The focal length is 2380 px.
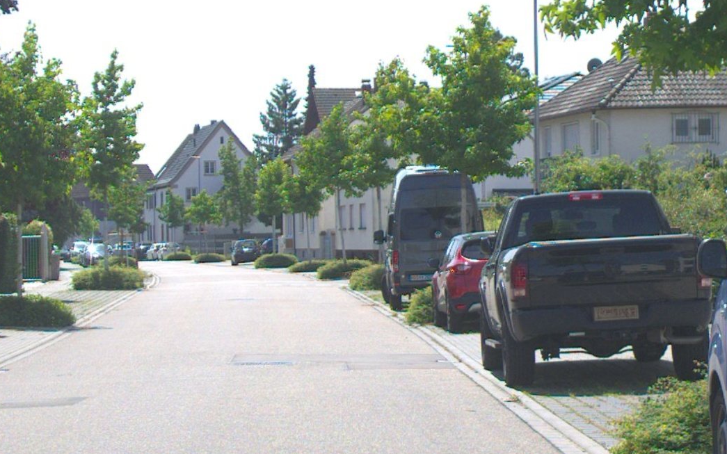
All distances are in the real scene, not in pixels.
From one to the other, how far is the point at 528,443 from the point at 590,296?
5.75 metres

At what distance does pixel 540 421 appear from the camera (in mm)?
19672

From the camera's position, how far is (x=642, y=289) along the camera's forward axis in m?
22.9

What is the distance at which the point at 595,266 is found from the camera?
22937mm

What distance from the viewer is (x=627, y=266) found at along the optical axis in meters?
22.9

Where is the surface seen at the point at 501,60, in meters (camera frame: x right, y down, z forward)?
(2.47, -2.96, 42.84)

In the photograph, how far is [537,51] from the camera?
42.7 meters

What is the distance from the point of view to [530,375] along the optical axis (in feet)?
77.8

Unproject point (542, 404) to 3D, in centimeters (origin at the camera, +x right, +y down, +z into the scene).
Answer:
(163, 161, 2173)

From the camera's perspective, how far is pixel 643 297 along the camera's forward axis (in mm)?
22858

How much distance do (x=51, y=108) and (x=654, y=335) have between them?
74.3ft

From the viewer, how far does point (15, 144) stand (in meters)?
40.5

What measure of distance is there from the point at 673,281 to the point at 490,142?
1994 centimetres

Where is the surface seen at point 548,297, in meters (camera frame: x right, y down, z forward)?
(1.78, 0.68, 22.98)

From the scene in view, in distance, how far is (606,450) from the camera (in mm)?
16473

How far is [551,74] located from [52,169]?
9433 mm
